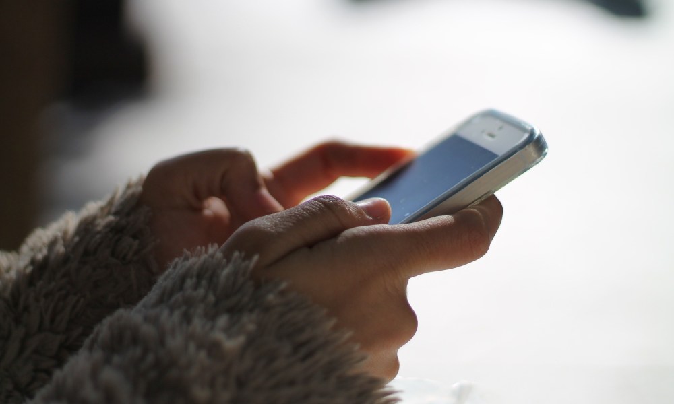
Along the camera's viewing axis, the smartphone located at (458, 167) is 45.3 centimetres out.
